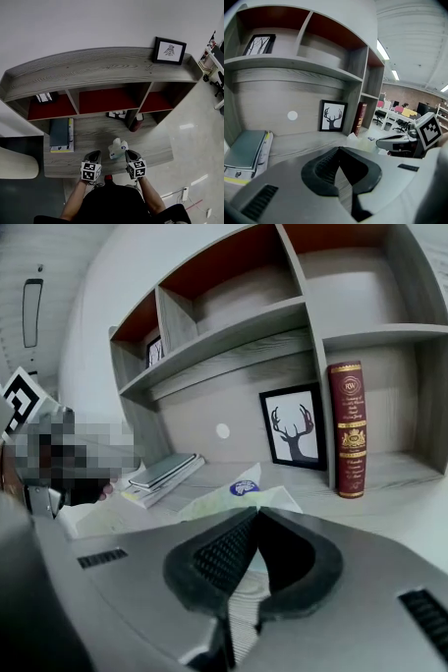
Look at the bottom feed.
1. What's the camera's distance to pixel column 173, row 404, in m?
0.541 meters
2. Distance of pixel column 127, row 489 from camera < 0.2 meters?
No
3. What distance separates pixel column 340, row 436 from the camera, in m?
0.172 meters
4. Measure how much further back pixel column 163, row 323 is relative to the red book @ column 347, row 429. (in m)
0.128 meters
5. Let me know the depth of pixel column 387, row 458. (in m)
0.215 meters
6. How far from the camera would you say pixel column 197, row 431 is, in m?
0.533 meters
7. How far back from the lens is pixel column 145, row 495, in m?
0.426 meters
